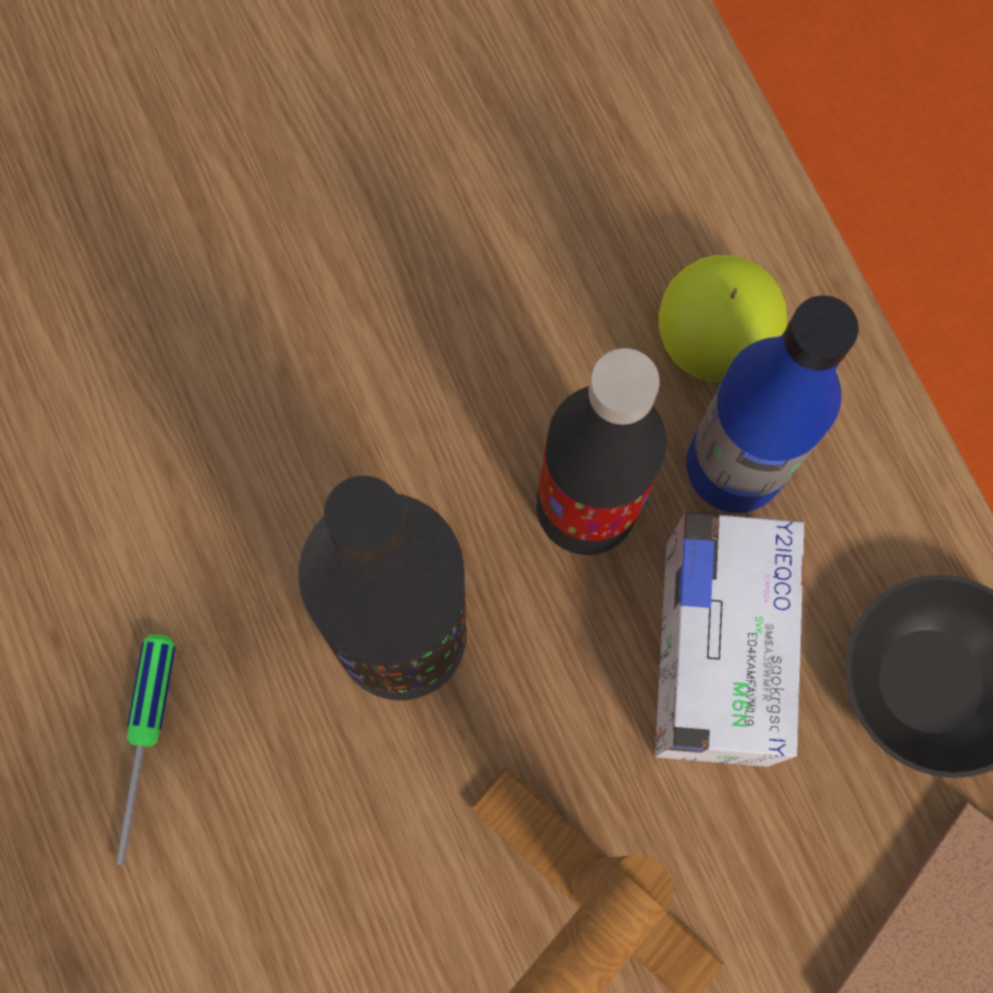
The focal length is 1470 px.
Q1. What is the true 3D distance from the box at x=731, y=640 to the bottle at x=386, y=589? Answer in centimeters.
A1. Around 23.0 centimetres, point to point.

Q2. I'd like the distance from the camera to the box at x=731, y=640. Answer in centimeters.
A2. I'd say 77.2 centimetres.

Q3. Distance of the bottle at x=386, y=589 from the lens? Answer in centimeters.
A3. I'd say 62.1 centimetres.

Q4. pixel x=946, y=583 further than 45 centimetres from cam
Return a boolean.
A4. true

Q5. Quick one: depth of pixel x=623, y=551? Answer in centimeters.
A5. Around 86.5 centimetres.

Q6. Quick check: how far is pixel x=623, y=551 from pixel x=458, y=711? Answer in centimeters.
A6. That's roughly 13.5 centimetres.

